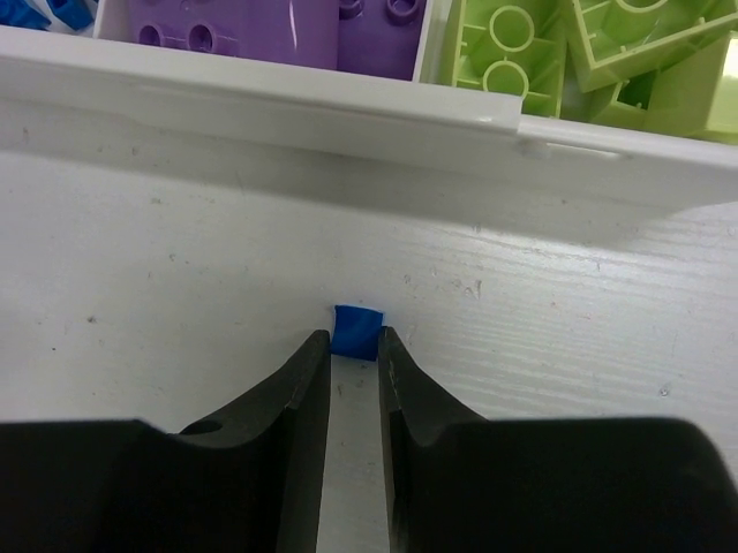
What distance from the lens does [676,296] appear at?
14.4 cm

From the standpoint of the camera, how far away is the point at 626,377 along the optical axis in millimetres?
145

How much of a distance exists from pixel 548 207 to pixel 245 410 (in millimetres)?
115

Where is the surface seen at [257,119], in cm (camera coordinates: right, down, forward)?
(-3.0, -4.2, 11.9)

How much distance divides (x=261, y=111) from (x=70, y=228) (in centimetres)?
10.1

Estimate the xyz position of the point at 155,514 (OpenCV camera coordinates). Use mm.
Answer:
(-17, 18, 35)

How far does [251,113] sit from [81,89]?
5.0cm

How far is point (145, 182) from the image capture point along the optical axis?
0.529 feet

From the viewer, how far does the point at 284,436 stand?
0.07 meters

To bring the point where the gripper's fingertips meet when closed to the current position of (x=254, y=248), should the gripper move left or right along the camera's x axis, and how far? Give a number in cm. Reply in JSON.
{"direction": "left", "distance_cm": 3.5}

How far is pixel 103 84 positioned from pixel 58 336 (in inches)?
3.89

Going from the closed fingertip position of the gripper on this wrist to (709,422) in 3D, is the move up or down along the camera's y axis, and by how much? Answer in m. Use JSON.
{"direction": "down", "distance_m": 0.026}

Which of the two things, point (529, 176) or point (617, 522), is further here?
point (529, 176)

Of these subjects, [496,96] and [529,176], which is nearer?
[496,96]

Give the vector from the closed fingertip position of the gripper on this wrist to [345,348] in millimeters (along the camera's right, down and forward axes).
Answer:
(-3, 3, 1)

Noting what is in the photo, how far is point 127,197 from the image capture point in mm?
162

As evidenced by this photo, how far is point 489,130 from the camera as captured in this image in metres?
0.09

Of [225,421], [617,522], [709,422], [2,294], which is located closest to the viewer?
[617,522]

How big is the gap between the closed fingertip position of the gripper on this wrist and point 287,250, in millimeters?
38

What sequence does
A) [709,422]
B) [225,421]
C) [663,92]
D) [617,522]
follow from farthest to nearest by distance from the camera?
[709,422], [663,92], [225,421], [617,522]

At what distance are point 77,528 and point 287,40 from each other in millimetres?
106

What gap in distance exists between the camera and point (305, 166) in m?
0.16

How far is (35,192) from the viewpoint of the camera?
0.542 ft

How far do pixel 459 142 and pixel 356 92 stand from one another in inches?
1.06

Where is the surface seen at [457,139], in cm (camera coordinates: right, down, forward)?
(1.9, -3.2, 10.3)

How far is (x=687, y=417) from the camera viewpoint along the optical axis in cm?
14.3

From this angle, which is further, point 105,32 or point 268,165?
point 268,165
